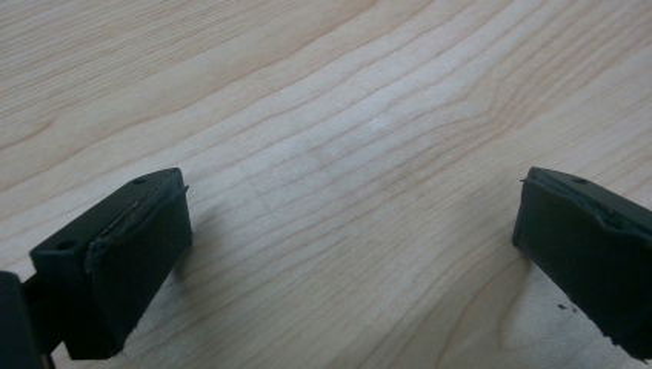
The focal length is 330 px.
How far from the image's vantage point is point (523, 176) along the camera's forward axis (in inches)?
4.08

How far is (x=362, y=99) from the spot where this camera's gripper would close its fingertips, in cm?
3.6

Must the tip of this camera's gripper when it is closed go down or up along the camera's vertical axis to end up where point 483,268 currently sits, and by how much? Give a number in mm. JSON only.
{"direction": "down", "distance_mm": 17}

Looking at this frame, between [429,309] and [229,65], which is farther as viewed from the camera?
[229,65]

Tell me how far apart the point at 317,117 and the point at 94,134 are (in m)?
0.074

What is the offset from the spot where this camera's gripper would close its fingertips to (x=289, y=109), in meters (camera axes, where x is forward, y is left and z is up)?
(0.001, 0.022, 0.032)

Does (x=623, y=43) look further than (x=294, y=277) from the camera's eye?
Yes

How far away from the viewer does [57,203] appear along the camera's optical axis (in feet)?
0.329

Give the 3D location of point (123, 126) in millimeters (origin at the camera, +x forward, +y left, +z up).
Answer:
(110, 67, 19)

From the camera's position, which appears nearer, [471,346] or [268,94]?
[471,346]

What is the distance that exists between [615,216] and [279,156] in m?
0.083

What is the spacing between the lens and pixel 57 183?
103 mm

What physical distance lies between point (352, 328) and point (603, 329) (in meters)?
0.053

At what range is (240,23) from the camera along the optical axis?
0.128 m

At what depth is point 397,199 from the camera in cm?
10.1

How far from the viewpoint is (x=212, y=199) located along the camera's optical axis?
0.331 feet

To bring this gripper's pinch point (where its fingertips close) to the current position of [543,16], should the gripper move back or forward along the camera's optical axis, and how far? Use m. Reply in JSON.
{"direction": "forward", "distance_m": 0.018}

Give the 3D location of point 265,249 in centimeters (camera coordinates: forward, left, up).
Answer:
(9.5, 1.7, -1.9)

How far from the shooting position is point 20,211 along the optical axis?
0.326ft

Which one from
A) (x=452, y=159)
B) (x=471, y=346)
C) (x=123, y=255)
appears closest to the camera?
(x=123, y=255)

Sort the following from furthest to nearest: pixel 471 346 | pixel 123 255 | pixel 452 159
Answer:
pixel 452 159, pixel 471 346, pixel 123 255

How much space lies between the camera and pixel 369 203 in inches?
3.95

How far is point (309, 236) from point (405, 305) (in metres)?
0.032

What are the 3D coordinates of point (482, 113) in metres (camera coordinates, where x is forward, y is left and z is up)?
(0.113, -0.054, 0.024)

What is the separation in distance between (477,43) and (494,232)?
7.3 centimetres

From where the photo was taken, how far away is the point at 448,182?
0.103 m
